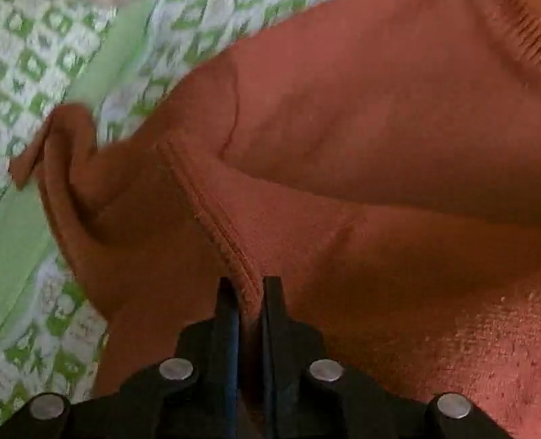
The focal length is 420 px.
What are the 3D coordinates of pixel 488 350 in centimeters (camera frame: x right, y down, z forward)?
(6.9, 4.2, 11.4)

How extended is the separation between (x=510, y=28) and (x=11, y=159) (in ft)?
1.80

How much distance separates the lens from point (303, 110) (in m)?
0.22

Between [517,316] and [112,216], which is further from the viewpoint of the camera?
[112,216]

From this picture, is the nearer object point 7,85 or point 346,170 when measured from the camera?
point 346,170

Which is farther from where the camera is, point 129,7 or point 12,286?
point 129,7

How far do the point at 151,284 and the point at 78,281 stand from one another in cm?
7.7

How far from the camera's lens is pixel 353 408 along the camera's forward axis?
0.233 feet

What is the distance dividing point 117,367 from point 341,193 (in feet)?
0.49

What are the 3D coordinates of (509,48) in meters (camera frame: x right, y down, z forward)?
(0.115, -0.077, 0.161)

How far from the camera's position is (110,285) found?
24.3 cm

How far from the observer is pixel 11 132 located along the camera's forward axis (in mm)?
464

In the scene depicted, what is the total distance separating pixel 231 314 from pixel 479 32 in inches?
6.82

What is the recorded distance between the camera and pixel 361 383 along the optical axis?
7.8cm

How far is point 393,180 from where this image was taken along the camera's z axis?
17.1cm

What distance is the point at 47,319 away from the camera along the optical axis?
0.928ft

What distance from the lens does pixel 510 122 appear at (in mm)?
153

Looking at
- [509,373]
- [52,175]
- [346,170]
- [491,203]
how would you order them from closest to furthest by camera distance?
1. [509,373]
2. [491,203]
3. [346,170]
4. [52,175]

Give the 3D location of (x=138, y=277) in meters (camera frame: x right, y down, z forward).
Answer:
(-0.076, 0.034, 0.231)

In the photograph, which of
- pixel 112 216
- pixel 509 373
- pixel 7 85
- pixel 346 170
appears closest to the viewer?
pixel 509 373

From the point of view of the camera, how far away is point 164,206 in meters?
0.24

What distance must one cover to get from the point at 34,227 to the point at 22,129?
185 millimetres

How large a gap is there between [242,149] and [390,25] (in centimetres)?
10.7
